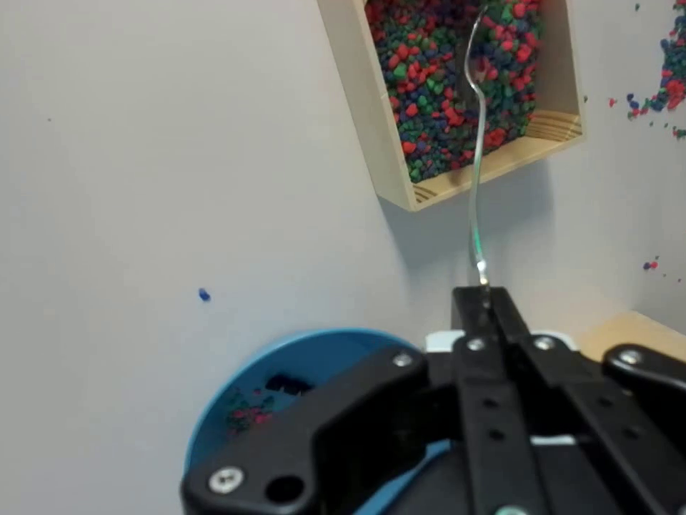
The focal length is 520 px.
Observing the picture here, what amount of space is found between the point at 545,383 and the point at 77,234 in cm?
29.0

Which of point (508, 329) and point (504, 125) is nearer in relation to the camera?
point (508, 329)

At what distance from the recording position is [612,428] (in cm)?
8.7

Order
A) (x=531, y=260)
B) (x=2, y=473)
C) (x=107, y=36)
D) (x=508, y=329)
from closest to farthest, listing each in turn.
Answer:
(x=508, y=329)
(x=107, y=36)
(x=2, y=473)
(x=531, y=260)

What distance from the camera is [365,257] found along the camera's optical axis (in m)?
0.379

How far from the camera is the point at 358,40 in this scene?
281mm

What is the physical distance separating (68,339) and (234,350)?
0.326 ft

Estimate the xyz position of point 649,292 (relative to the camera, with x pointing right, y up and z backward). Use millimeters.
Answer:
(295, -33, -481)

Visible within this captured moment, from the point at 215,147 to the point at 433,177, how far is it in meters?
0.139

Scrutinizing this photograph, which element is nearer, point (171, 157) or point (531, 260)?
point (171, 157)

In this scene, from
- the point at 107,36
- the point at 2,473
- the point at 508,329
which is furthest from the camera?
the point at 2,473

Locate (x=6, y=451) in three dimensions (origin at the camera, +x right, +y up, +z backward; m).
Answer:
(-0.208, -0.121, -0.347)

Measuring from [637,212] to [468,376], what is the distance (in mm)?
415

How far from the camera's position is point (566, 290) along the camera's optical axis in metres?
0.448

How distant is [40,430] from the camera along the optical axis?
1.147 ft

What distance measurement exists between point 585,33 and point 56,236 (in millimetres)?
381

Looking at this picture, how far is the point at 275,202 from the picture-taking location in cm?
34.7

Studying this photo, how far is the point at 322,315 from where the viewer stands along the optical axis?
38.3cm

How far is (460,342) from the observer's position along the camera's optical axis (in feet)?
0.418

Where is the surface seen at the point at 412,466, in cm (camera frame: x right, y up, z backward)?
(1.6, -4.9, -12.1)

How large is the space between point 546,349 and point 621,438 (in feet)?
0.127

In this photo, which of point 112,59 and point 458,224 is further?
point 458,224

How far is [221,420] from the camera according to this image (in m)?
0.374
